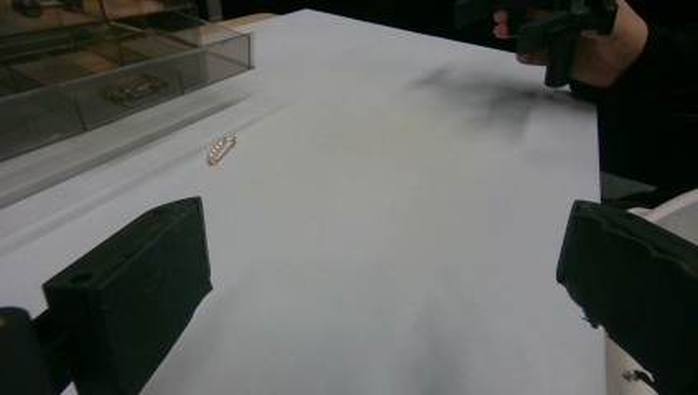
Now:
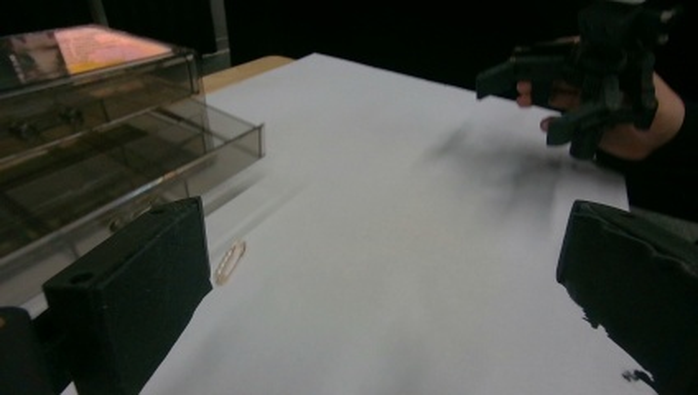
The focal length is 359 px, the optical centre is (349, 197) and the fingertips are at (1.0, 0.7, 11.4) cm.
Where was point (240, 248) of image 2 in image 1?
[230, 141]
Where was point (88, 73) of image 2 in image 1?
out of view
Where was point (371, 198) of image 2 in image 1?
[354, 113]
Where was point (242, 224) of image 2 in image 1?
[232, 126]
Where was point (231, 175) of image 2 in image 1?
[222, 78]
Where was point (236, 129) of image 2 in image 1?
[225, 34]
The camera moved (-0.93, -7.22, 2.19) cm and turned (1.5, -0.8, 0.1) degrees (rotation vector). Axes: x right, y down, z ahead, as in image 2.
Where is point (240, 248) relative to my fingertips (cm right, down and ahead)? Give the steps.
Same point in image 1: (230, 141)
Lens distortion: small
Without the rotation = (230, 141) rotated by (-1.5, 0.8, -0.1) degrees = (236, 151)
Parallax in y = 151 - 248 = -97 px
Pixels from centre = 151 - 197 = -46 px
Depth = (focal length * move down - pixels from centre * move ahead) / parallax = (359 * (-7.22) - (-46) * 2.19) / (-97) = (-2591.98 - (-100.74)) / (-97) = -2491.24 / (-97) = 25.7 cm
Right of the camera = (x - centre x) * depth / focal length = (240 - 349) * 25.7 / 359 = -7.8 cm
Down from the camera = (y - centre y) * depth / focal length = (248 - 197) * 25.7 / 359 = 3.7 cm
Offset = (right, down, depth) - fingertips = (-7.8, 3.7, 25.7) - (1.0, 0.7, 11.4) = (-8.8, 3.0, 14.3) cm
Between the fingers? no
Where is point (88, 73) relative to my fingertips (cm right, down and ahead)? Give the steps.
Same point in image 1: out of view, so can't triangulate
Depth by eye: about 22.4 cm
Right of the camera: about -16.5 cm
Down from the camera: about -7.9 cm
Offset = (right, down, depth) - fingertips = (-16.5, -7.9, 22.4) - (1.0, 0.7, 11.4) = (-17.5, -8.6, 11.0) cm
Between the fingers? no
